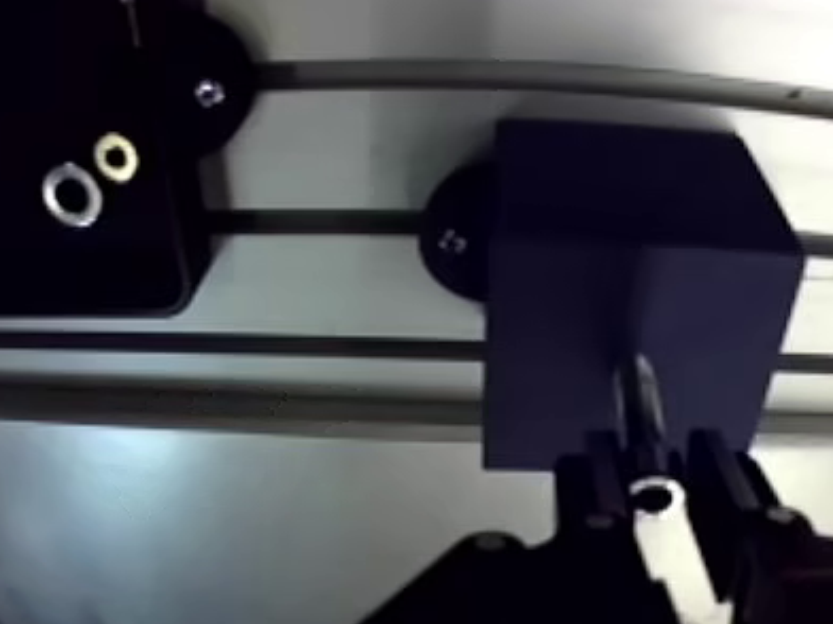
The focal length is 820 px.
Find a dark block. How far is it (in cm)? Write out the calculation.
Position in the image: (647, 251)
Edges: (492, 294), (791, 302)
Size in pixels = √((791 - 492)² + (302 - 294)²) = 299 px
Real size ≈ 7.2 cm
Depth = focal length × real size / size in pixels = 820 × 7.2 / 299 = 19.7 cm
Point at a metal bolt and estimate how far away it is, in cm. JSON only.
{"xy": [209, 94], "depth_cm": 21.3}
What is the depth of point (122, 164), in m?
0.234
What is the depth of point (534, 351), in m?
0.195
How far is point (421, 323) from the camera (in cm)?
28.1
